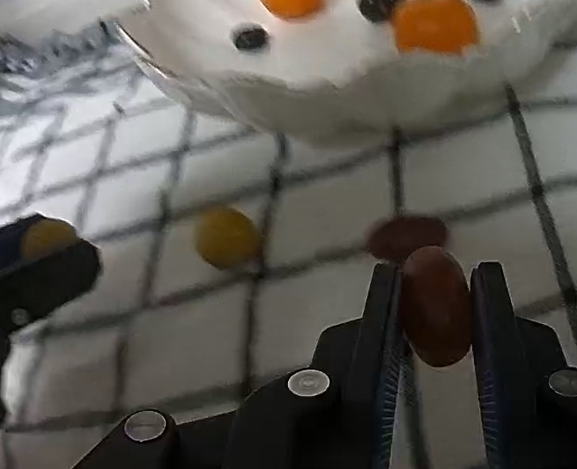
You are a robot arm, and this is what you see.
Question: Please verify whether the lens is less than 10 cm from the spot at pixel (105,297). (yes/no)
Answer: no

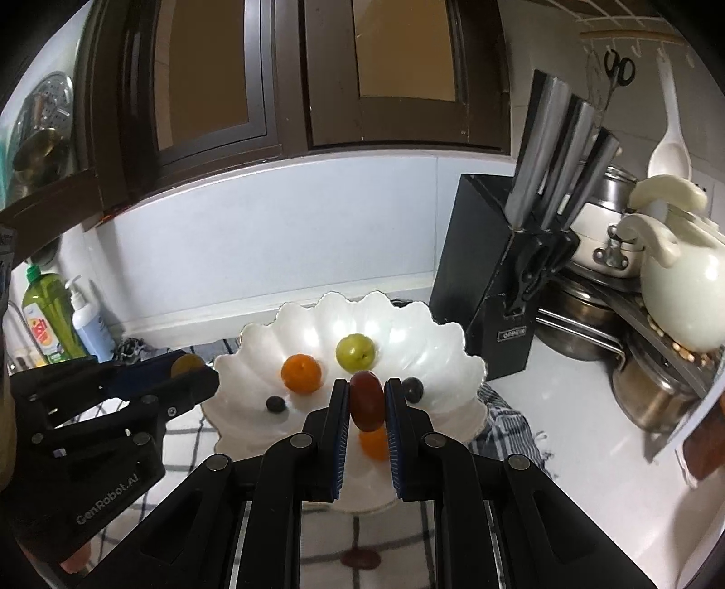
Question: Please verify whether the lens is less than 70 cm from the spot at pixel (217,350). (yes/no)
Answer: yes

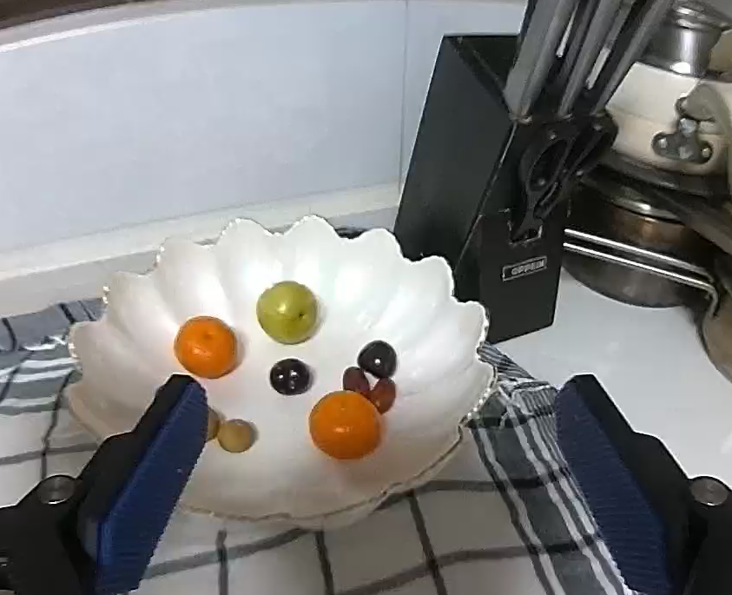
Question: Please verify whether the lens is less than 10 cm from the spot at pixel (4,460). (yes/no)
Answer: no

